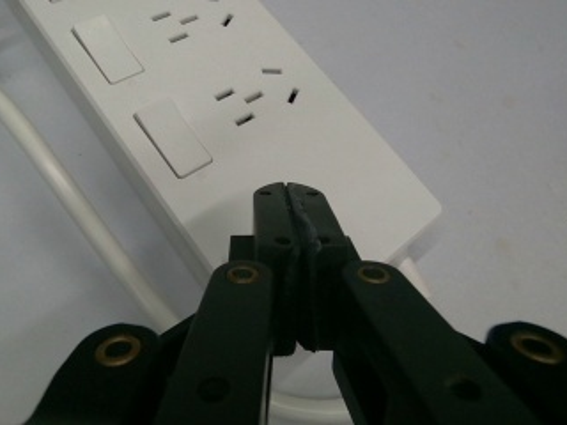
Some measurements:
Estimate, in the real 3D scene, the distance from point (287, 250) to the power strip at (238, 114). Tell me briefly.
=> They're about 7.5 cm apart.
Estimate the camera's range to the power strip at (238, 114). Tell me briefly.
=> Roughly 13.9 cm from the viewpoint.
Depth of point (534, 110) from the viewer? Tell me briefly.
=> Roughly 21.9 cm.
